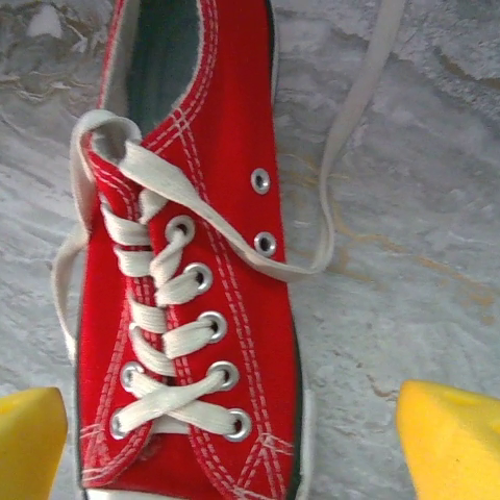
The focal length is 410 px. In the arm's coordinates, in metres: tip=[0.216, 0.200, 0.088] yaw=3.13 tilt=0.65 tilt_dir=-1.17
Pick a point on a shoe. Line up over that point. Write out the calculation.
Shoe: at (196, 400)
Spot straight below the gripper: (267, 376)
Gap right in the image: about -0.021 m
Gap up in the image: about -0.007 m
Image right, in the arm's axes = (cos(yaw), sin(yaw)) = (cos(3.13), sin(3.13)) = (-1.000, 0.012)
Image up, in the arm's axes = (-sin(yaw), cos(yaw)) = (-0.012, -1.000)
Move = gap right * image right + gap up * image up = -0.021 * (-1.000, 0.012) + (-0.007) * (-0.012, -1.000) = (0.021, 0.007) m
New position = tip + move = (0.216, 0.200) + (0.021, 0.007) = (0.237, 0.207) m
Length of the move = sqrt(0.021^2 + 0.007^2) = 0.022 m
Lined up already (within 0.02 m)? 0.022 >= 0.02, so no
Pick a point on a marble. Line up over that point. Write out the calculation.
Marble: at (439, 289)
Spot straight below the gripper: (267, 376)
Gap right in the image: about 0.059 m
Gap up in the image: about 0.028 m
Image right, in the arm's axes = (cos(yaw), sin(yaw)) = (cos(3.13), sin(3.13)) = (-1.000, 0.012)
Image up, in the arm's axes = (-sin(yaw), cos(yaw)) = (-0.012, -1.000)
Move = gap right * image right + gap up * image up = 0.059 * (-1.000, 0.012) + 0.028 * (-0.012, -1.000) = (-0.059, -0.027) m
New position = tip + move = (0.216, 0.200) + (-0.059, -0.027) = (0.157, 0.173) m
Length of the move = sqrt((-0.059)^2 + (-0.027)^2) = 0.065 m
Lined up already (within 0.02 m)? 0.065 >= 0.02, so no
